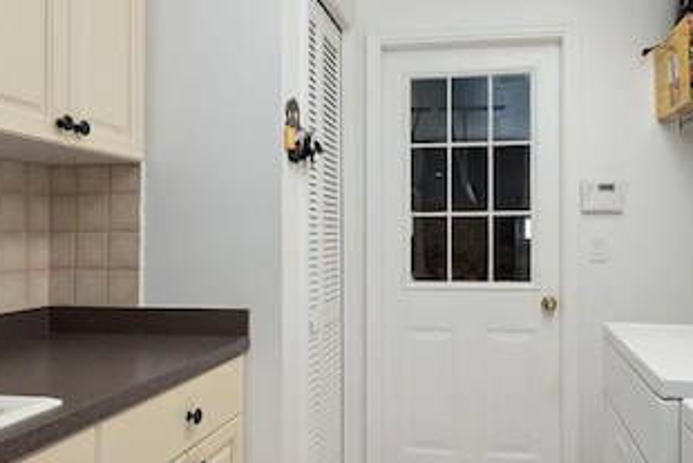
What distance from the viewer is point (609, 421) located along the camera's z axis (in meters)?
1.65

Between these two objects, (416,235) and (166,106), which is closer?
(166,106)

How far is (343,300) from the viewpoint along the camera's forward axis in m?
2.58

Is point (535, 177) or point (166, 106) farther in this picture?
point (535, 177)

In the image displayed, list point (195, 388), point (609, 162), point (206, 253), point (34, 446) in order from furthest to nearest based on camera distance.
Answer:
point (609, 162)
point (206, 253)
point (195, 388)
point (34, 446)

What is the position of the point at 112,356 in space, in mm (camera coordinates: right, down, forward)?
(-547, 302, 1484)

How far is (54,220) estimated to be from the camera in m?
1.89

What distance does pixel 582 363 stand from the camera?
2.40m

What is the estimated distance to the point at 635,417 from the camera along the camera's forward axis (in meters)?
1.30

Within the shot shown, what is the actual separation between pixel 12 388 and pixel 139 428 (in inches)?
9.5

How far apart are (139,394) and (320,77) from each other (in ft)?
4.63

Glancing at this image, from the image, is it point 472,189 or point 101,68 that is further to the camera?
point 472,189

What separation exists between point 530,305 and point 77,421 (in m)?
1.94

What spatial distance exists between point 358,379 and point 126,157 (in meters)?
1.39

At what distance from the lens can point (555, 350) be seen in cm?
247

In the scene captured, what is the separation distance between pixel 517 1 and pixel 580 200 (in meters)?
0.91

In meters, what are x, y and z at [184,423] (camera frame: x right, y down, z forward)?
(-0.36, 0.44, 1.39)

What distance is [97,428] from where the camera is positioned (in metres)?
1.11

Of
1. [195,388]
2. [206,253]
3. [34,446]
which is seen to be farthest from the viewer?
[206,253]

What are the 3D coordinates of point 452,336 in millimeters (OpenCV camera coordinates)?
(491, 475, 2598)

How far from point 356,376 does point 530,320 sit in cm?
81

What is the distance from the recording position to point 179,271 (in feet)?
5.77

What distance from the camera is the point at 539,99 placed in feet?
8.31
